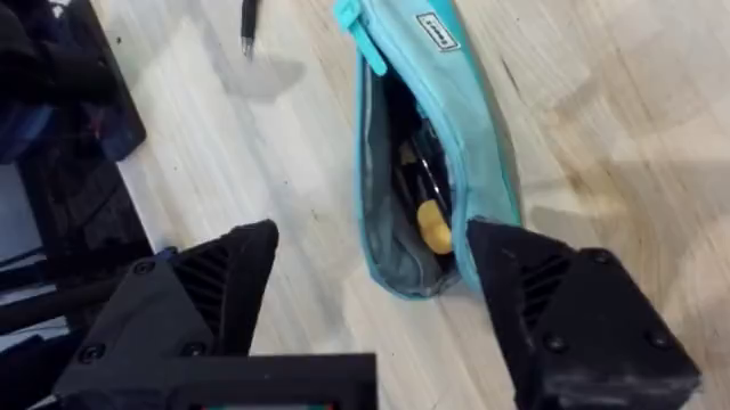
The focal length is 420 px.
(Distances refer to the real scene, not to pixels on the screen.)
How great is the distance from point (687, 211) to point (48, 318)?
1.686ft

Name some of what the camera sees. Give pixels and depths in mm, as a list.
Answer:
- bag [456, 103]: 257 mm

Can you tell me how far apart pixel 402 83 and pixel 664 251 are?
212 mm

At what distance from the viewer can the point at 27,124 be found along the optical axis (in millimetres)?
1477

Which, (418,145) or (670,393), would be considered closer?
(670,393)

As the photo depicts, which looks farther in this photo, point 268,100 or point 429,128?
point 268,100

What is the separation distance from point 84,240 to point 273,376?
100.32 inches

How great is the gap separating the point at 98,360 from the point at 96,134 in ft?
1.650

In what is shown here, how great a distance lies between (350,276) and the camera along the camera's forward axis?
0.389 meters

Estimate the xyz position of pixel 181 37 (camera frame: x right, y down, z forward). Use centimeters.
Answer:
(-20.3, -17.6, 45.0)

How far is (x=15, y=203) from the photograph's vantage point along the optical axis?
7.134ft

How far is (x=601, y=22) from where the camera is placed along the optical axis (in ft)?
0.912

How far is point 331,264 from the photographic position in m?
0.398

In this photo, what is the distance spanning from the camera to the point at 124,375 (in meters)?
0.098

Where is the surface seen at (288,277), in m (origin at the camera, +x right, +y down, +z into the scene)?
(-0.083, 0.079, 0.423)

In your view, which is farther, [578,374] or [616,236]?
[616,236]

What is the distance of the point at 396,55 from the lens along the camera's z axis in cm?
24.6

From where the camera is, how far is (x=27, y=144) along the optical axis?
158.9cm
